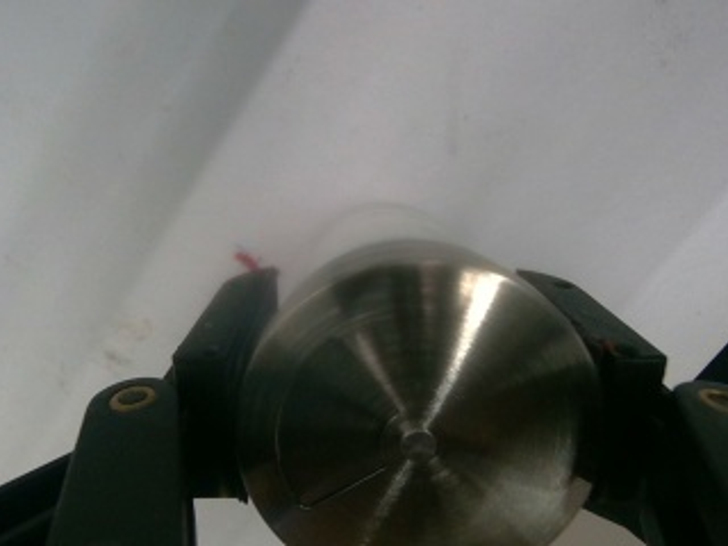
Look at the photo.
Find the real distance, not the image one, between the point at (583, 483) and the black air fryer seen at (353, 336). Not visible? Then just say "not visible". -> not visible
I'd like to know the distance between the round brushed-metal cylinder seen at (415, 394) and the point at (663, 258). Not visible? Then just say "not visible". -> around 15.8 cm
